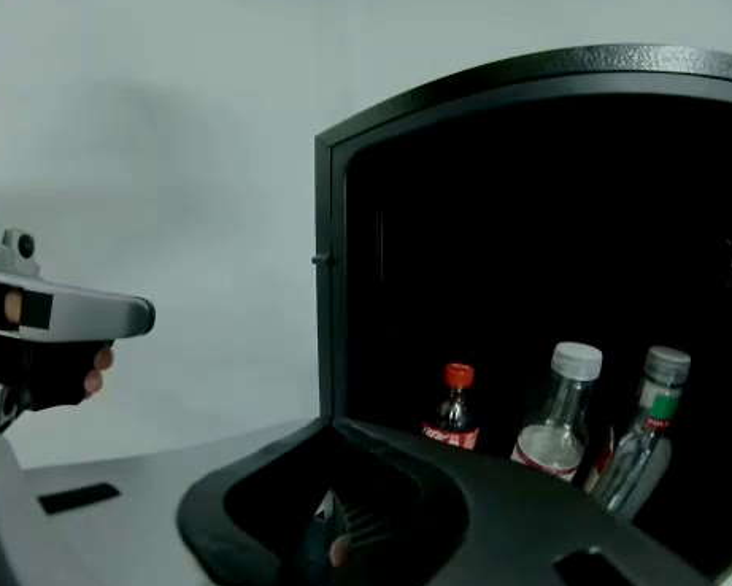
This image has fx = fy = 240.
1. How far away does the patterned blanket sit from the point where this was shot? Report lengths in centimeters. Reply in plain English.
I can't answer that: there isn't a patterned blanket in the photo.
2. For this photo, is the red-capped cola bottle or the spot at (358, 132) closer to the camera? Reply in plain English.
The closer one is the spot at (358, 132).
